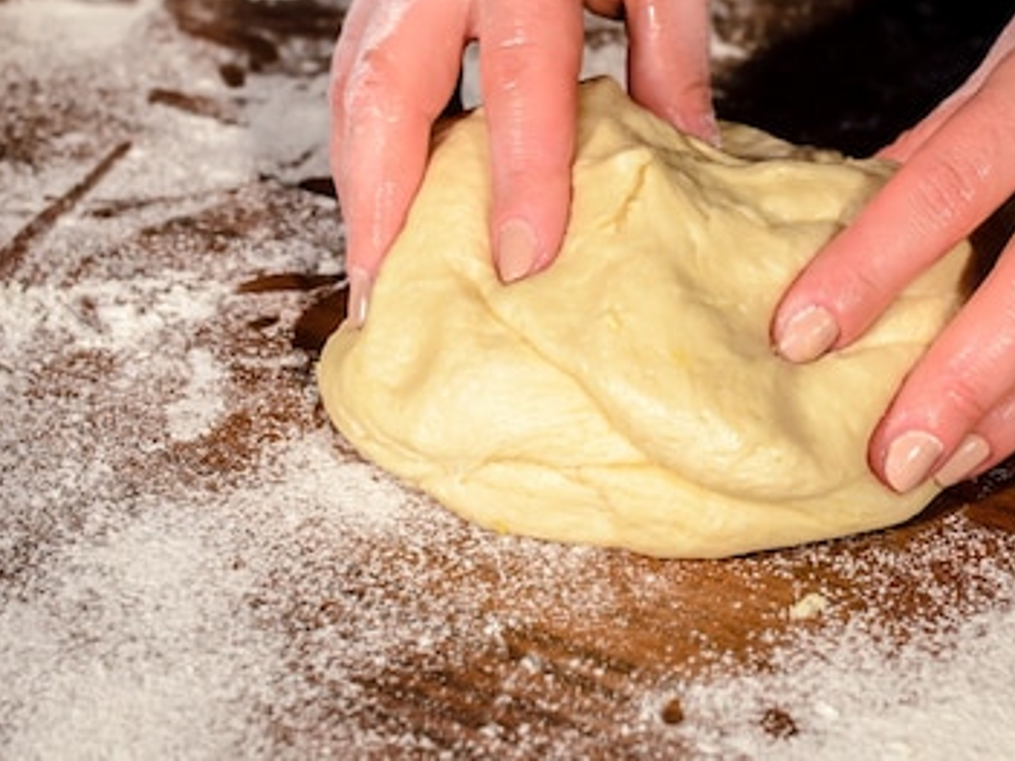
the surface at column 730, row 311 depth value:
71.2 cm
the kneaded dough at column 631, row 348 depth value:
69.7 cm
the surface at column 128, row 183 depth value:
83.5 cm
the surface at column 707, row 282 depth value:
71.6 cm
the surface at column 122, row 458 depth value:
72.7 cm
